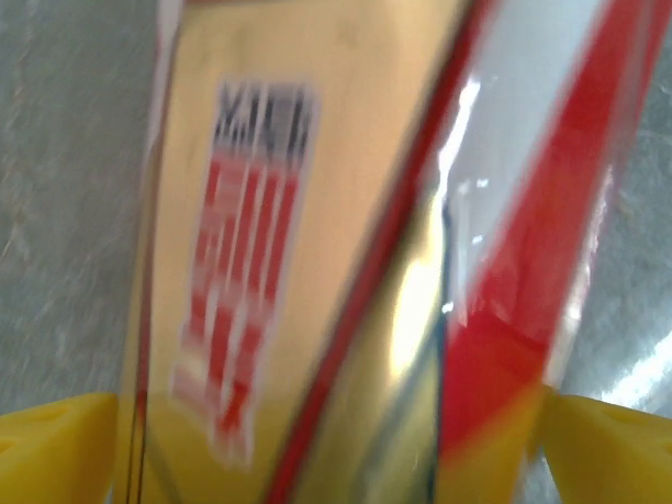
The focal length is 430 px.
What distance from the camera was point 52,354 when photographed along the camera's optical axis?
117 mm

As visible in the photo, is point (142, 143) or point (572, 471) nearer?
point (572, 471)

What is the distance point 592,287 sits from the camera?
0.10m

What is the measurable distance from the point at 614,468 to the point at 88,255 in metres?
0.12

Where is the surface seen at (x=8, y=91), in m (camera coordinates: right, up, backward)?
(-0.087, 0.043, -0.112)

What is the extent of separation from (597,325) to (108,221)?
126 millimetres

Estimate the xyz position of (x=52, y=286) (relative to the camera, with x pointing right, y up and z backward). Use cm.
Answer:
(-7.8, -0.9, -11.6)

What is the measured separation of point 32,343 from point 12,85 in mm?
70

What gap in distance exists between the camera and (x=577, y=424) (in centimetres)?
8.0

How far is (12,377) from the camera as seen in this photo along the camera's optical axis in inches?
4.68

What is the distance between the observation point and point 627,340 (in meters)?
0.10

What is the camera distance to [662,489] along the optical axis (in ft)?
0.20

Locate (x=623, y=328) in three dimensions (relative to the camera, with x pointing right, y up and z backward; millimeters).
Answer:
(69, -18, -104)

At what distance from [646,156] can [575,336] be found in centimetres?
4.5

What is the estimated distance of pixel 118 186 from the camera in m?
0.11

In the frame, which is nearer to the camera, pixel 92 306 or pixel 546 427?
pixel 546 427

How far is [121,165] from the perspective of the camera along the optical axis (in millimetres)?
111

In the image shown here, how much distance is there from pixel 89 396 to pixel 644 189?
13.0cm

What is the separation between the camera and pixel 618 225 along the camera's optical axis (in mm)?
102

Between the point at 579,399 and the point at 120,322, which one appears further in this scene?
the point at 120,322
